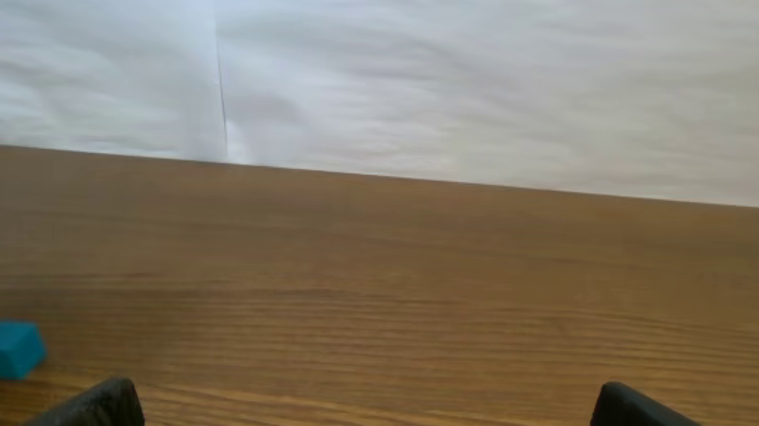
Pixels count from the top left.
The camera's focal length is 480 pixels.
What is the forward (approach-axis) distance from the jaw tips to the small blue cube? Roughly is fine.
~0.16 meters
My fingers vs the small blue cube: how far apart, left to right? Roughly is fine.
left by 0.23 meters
